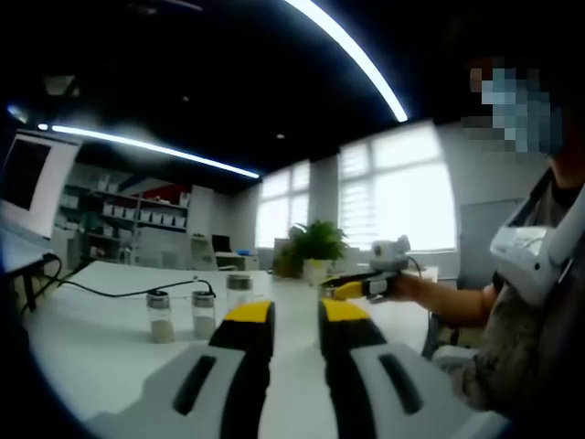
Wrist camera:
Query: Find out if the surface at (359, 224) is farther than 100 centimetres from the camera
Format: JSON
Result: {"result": true}
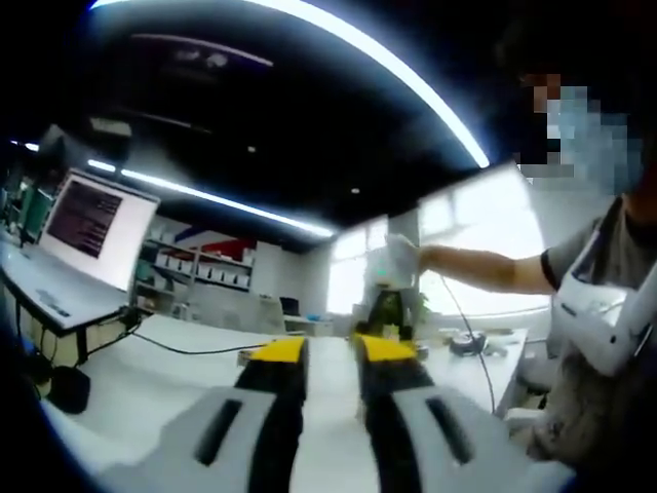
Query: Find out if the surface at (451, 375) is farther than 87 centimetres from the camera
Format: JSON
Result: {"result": false}
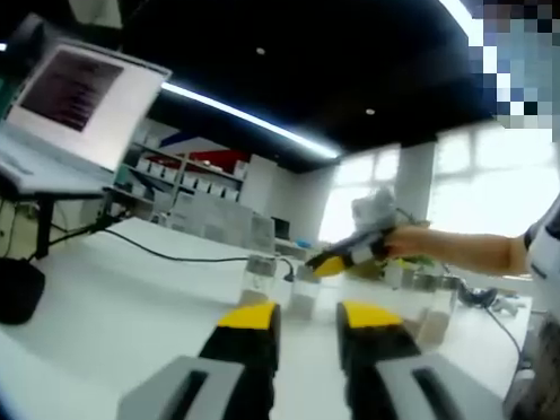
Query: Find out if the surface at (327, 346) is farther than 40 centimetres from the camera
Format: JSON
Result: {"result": false}
